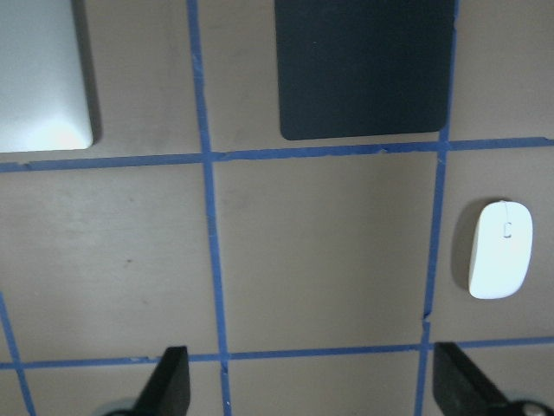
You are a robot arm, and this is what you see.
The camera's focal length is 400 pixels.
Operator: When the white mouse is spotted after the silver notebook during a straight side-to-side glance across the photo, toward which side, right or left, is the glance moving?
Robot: right
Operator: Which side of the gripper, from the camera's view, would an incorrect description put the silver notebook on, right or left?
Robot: right
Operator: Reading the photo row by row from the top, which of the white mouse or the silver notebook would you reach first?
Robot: the silver notebook
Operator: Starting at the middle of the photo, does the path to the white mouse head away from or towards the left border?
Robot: away from
